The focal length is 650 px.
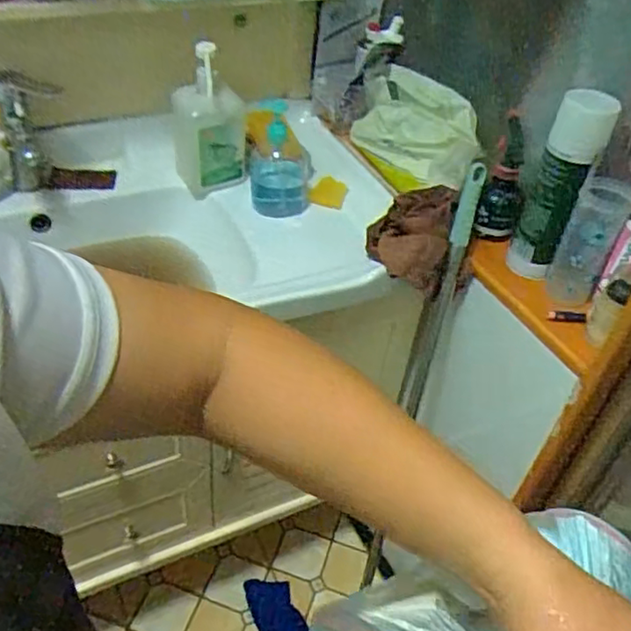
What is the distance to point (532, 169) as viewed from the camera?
866mm

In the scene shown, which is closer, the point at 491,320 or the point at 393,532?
the point at 393,532

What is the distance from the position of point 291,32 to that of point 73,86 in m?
0.403

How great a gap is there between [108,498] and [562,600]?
31.64 inches

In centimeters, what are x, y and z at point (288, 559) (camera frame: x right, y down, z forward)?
(-5.7, 52.2, 138.4)

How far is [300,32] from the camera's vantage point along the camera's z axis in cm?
119.1

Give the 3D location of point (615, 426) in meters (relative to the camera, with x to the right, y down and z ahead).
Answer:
(0.398, 0.148, 0.858)

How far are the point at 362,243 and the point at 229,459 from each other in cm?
39.7

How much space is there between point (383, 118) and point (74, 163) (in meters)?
0.554

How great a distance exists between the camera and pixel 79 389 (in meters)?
0.299

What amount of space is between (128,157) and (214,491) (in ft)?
1.945

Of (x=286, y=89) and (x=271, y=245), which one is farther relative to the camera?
(x=286, y=89)

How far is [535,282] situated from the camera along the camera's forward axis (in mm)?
875

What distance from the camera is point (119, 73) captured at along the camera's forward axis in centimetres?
107.5

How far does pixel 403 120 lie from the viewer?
1065 mm

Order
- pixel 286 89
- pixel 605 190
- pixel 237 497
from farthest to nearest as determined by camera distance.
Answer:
pixel 286 89
pixel 237 497
pixel 605 190

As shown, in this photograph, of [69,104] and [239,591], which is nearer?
[69,104]

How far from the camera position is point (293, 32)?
1191mm

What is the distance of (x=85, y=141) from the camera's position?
114.6 centimetres

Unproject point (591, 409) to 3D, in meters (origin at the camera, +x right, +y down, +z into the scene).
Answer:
(0.358, 0.121, 0.839)

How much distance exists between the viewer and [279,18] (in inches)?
46.52

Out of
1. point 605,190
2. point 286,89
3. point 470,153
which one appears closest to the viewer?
point 605,190

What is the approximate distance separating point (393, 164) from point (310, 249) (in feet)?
0.691
